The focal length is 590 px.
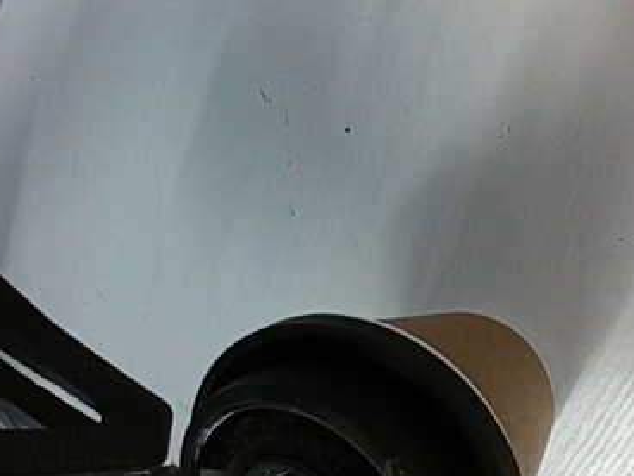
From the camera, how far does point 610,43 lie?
0.564 ft

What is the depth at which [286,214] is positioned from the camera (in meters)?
0.25

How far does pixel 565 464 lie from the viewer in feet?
0.61

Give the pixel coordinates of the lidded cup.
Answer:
[476, 373]

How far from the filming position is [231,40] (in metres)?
0.27

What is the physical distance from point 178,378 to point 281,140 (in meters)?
0.14

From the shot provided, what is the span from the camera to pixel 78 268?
0.35m

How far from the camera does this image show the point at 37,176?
14.99 inches

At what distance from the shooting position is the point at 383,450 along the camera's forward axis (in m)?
0.11

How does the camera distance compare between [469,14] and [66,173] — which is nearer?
[469,14]

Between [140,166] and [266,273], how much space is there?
103mm

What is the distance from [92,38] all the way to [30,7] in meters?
0.11

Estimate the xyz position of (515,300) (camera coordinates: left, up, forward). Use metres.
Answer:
(-0.069, -0.022, 0.197)

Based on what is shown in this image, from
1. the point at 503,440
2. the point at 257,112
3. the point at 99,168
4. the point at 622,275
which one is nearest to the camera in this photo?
the point at 503,440

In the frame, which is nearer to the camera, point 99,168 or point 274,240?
point 274,240

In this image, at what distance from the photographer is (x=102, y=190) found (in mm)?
332

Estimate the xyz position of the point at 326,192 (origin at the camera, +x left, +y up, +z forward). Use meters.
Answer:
(-0.004, 0.019, 0.240)

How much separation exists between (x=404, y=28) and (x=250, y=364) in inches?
5.79
